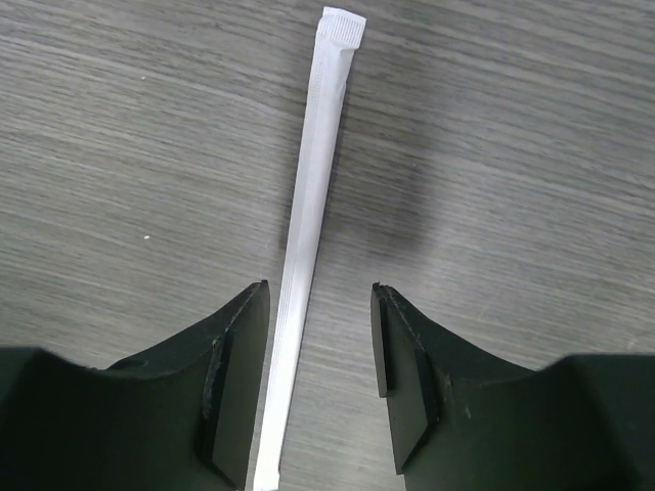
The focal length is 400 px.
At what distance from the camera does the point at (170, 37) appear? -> 136 mm.
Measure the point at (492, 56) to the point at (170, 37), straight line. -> 108 mm.
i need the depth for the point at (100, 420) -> 46 mm.
